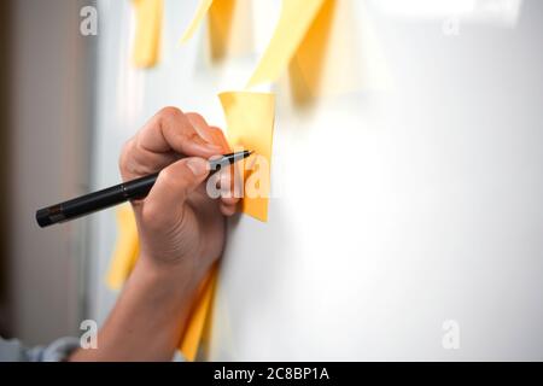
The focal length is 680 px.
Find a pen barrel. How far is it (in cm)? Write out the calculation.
Position in the image: (95, 202)
Opposite edges: (36, 220), (156, 179)
Apparent size = √((156 − 36)² + (220 − 179)²) = 127 px
Physical size ≈ 7.8 cm
Depth = focal length × physical size / apparent size = 680 × 7.8 / 127 = 41.8 cm
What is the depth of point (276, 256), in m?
0.384
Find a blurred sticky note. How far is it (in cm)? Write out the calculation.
Position in the image: (254, 139)
Opposite edges: (246, 92), (261, 220)
Apparent size = √((261 − 246)² + (220 − 92)²) = 129 px
Physical size ≈ 7.3 cm
Depth = focal length × physical size / apparent size = 680 × 7.3 / 129 = 38.5 cm
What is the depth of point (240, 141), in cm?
39.9
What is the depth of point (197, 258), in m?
0.448
